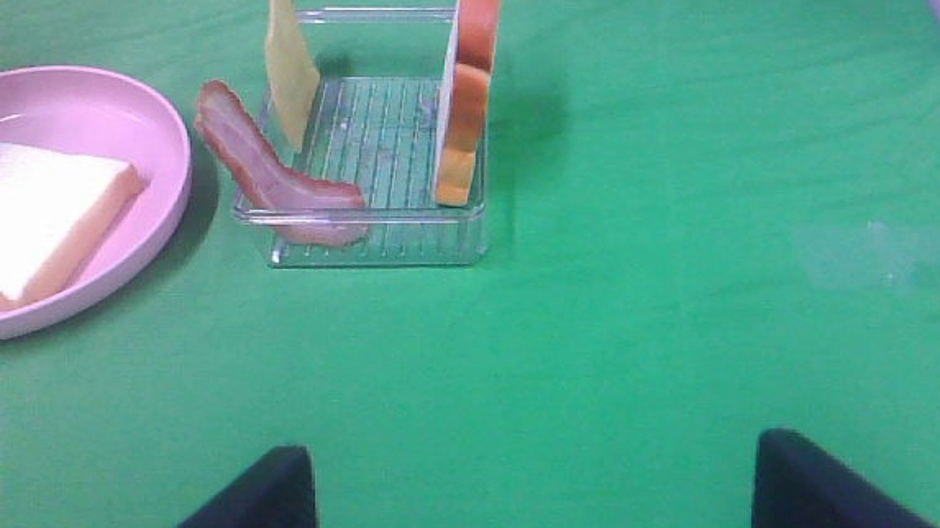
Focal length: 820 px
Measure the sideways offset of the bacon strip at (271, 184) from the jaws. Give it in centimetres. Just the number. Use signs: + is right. -13.1
